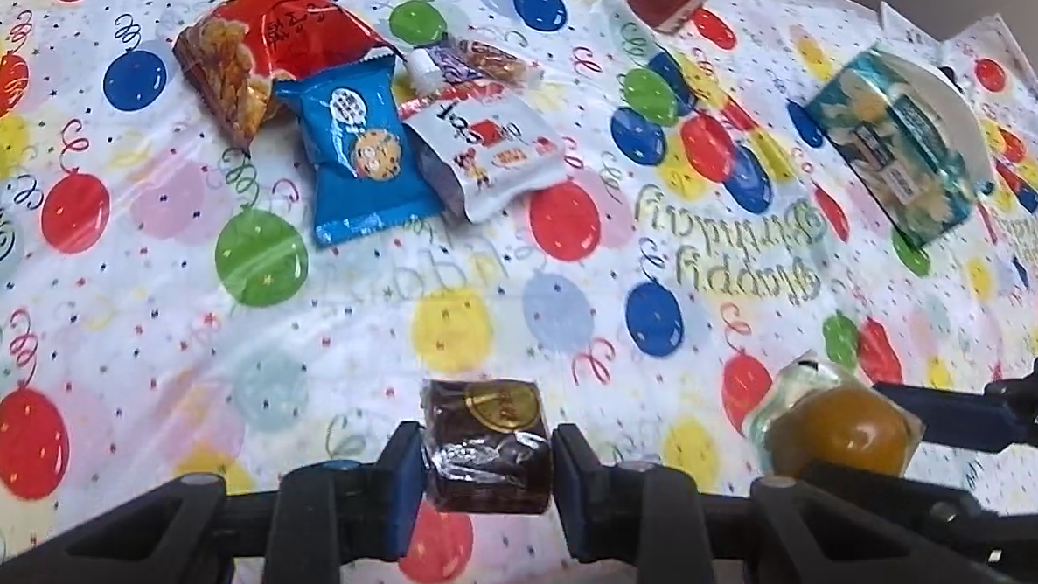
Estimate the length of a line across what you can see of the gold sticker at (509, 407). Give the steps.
True size ≈ 1.7 cm
Opposite edges: (467, 407), (539, 407)
Size in pixels = 539 - 467 = 72 px
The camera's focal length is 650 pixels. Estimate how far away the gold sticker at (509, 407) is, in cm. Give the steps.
Distance from the camera = focal length × true size / size in pixels = 650 × 1.7 / 72 = 15.3 cm
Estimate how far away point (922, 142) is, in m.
0.418
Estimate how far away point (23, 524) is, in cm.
21.4
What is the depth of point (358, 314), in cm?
30.4
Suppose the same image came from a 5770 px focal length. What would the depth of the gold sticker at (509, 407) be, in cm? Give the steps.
Distance from the camera = focal length × true size / size in pixels = 5770 × 1.7 / 72 = 136.2 cm
